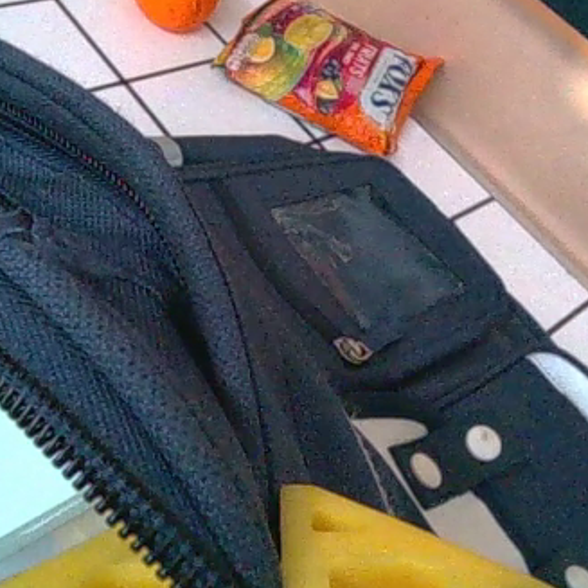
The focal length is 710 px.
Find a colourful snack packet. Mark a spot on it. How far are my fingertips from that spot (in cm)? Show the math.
Where the fingertips would meet: pixel (258, 526), depth ~ 9.3 cm
Colourful snack packet: pixel (301, 58), depth ~ 50.8 cm
Ahead = object depth - fingertip depth = 50.8 - 9.3 = 41.5 cm
Right of the fingertips ~ 4.0 cm
Down from the fingertips ~ -18.2 cm
Total distance = sqrt(ahead**2 + right**2 + down**2) = sqrt(41.5**2 + 4.0**2 + (-18.2)**2) = 45.5 cm
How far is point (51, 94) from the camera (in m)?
0.085
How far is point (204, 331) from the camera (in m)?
0.082
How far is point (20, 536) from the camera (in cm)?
25.2
